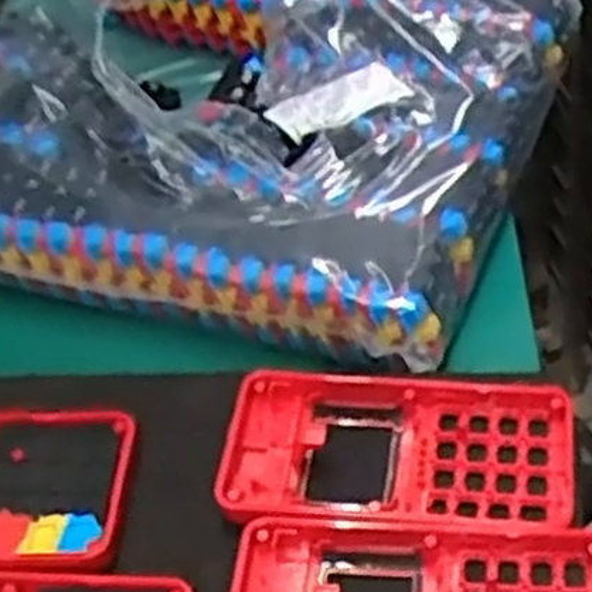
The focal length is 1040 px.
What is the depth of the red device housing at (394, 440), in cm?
37.4
